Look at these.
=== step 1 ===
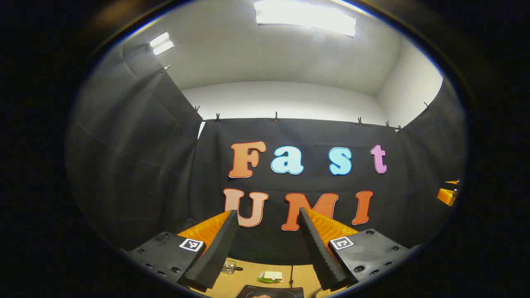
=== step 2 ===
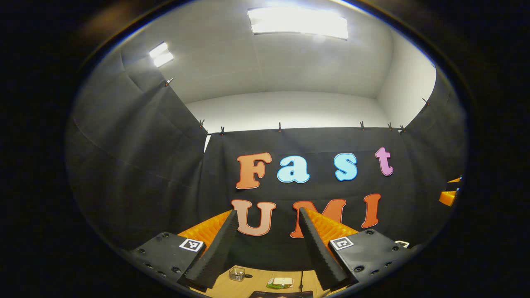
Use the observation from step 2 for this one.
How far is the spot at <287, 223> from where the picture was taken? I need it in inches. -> 26.8 in.
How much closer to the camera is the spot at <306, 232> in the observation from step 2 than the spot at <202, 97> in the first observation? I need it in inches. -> 86.8 in.
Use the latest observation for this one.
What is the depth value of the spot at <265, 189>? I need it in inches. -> 32.7 in.
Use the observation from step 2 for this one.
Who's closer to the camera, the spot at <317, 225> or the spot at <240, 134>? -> The spot at <317, 225>.
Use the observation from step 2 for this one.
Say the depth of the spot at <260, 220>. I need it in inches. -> 29.1 in.
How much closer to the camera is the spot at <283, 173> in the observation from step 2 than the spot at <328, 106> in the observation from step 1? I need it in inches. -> 38.5 in.
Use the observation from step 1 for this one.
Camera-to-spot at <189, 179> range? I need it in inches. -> 35.6 in.
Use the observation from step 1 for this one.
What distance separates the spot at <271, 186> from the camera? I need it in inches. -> 31.2 in.
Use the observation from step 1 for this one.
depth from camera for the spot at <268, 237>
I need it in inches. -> 26.3 in.
